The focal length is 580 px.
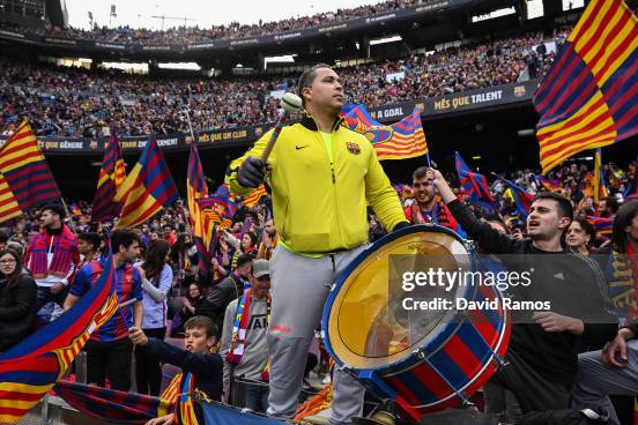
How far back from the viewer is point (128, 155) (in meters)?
31.0

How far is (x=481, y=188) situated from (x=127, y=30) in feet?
134

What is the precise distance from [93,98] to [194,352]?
119 ft

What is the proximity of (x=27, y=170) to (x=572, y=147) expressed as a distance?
6.47 meters

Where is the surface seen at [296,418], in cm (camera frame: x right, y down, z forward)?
(-12, 106, 299)

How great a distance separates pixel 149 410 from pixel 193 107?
33316 millimetres

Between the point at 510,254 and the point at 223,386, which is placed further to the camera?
the point at 223,386

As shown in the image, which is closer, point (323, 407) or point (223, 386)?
point (323, 407)

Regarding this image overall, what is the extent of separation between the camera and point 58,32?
3972 centimetres

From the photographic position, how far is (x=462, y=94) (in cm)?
2168

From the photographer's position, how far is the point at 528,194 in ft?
25.7

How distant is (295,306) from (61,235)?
15.9 ft

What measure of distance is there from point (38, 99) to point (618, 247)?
36948 mm

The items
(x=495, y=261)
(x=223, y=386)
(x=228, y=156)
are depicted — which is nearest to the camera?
(x=495, y=261)

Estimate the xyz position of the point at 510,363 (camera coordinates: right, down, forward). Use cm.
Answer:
(91, 72, 277)

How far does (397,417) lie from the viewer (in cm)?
234

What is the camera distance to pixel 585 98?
5230mm

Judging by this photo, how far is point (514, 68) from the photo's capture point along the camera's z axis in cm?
2257

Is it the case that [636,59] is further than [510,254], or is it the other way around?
[636,59]

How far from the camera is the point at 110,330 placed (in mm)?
4897

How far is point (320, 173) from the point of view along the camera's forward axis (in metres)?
2.67

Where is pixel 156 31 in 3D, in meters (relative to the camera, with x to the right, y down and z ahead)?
(-12.43, -13.84, 44.45)

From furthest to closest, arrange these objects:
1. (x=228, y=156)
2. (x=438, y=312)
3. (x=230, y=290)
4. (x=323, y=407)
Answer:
1. (x=228, y=156)
2. (x=230, y=290)
3. (x=323, y=407)
4. (x=438, y=312)
